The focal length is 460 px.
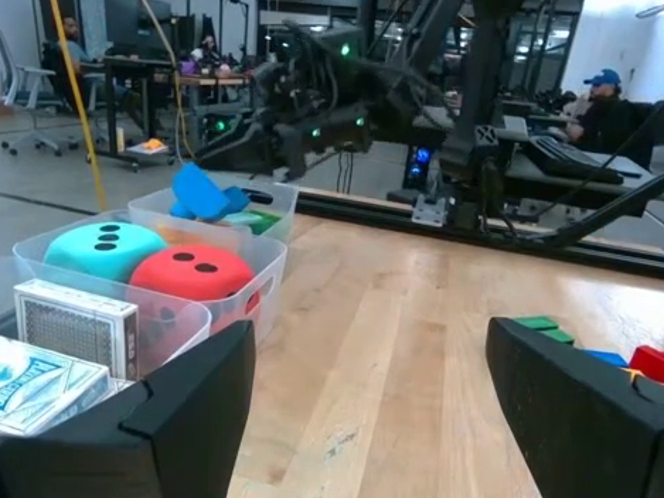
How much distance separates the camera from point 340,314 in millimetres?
499

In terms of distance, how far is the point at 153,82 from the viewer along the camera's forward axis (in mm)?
3447

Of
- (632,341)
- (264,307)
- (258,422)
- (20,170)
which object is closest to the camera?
(258,422)

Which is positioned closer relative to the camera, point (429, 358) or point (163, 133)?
point (429, 358)

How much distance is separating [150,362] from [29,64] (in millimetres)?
5142

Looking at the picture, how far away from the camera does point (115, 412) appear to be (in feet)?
0.205

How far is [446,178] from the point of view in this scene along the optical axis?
74.1 cm

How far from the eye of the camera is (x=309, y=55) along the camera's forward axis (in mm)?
498

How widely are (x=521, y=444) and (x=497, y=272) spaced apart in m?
0.602

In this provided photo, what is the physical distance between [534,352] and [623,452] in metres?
0.024

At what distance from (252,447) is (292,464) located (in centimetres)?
3.1

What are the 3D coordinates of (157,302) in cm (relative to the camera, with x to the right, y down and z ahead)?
(-12.7, 3.9, 33.1)

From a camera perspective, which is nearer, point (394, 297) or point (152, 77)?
point (394, 297)

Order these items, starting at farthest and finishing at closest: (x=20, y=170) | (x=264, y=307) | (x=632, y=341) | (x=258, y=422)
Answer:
(x=20, y=170), (x=632, y=341), (x=264, y=307), (x=258, y=422)

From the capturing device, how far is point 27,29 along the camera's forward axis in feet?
13.792

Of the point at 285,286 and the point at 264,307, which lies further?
the point at 285,286

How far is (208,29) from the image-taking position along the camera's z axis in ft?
12.379

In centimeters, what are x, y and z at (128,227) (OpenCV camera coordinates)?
(-18.9, -2.0, 42.1)

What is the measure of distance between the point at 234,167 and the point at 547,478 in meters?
0.469

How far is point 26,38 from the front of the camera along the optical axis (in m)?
4.224

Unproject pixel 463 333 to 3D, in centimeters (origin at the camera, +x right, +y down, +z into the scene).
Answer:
(14.1, 9.0, 49.3)

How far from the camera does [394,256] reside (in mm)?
675

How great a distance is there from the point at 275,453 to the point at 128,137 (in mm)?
3975
